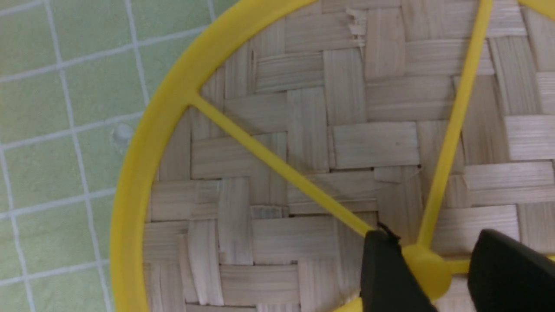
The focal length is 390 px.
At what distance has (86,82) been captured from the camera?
9.38 inches

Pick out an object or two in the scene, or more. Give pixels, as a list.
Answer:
- lid (304, 130)
- yellow central knob (427, 268)

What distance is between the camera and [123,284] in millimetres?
148

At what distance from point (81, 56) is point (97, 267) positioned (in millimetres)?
128

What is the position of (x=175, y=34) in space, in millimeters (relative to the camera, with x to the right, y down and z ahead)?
(-62, -75, 234)

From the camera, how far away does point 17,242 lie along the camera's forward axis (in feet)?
0.79

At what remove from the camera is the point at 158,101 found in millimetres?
150

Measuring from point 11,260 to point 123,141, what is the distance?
0.10 meters

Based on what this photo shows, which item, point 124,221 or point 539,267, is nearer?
point 539,267

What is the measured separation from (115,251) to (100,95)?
0.406 ft

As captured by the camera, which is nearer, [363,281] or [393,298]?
[393,298]

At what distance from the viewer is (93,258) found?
23.3cm

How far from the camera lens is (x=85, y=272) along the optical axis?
0.23 meters

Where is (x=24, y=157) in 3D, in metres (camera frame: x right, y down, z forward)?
(-0.158, -0.002, 0.243)

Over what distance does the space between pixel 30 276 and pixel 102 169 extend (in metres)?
0.08

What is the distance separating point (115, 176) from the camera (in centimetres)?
23.5

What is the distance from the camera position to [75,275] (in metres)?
0.23

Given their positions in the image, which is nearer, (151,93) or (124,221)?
(124,221)
